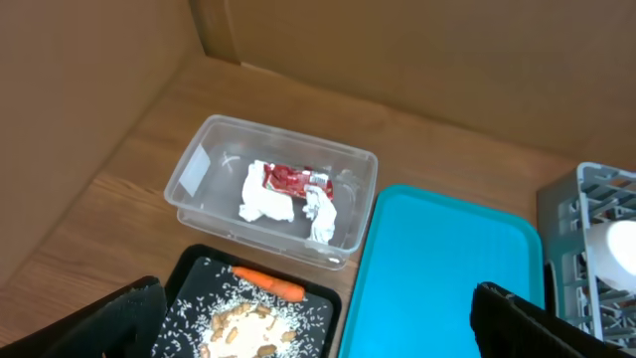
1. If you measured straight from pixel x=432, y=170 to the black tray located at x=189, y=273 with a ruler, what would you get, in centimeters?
50.2
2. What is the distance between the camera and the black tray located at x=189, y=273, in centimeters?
53.9
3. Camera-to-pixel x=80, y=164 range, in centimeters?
59.2
